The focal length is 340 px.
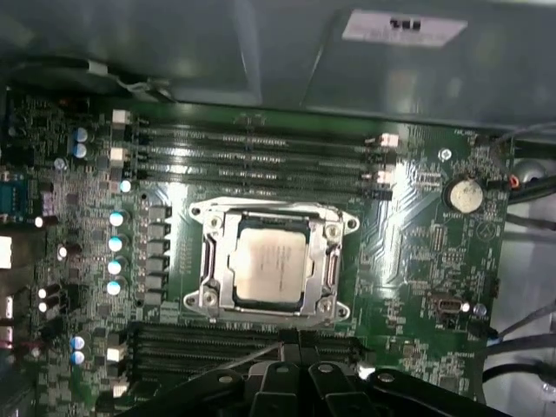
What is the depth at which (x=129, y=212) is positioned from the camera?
0.209 meters

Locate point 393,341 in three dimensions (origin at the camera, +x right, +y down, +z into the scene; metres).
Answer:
(0.075, 0.083, 0.221)

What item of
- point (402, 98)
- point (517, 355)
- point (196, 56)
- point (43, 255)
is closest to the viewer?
point (196, 56)

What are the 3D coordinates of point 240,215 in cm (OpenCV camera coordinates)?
(-2.2, 0.1, 20.5)

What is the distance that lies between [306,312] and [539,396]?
183 mm

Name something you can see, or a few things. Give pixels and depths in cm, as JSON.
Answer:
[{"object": "cpu", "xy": [271, 265], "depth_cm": 20.6}, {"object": "motherboard", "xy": [417, 226], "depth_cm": 21.4}]

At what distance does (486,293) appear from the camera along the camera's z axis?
0.218 meters

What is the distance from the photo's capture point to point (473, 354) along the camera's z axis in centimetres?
22.3

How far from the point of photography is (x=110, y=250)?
21.1cm

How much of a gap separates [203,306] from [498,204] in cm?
19.5

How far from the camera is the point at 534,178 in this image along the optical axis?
22.5 centimetres

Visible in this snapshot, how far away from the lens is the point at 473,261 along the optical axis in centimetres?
21.7

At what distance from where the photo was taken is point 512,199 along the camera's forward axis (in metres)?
0.225

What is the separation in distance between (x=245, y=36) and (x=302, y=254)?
0.129 meters

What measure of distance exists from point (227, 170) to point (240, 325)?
0.320 ft

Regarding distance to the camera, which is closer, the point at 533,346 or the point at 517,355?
the point at 533,346

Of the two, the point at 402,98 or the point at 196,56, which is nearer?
the point at 196,56

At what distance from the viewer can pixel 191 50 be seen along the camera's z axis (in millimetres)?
131
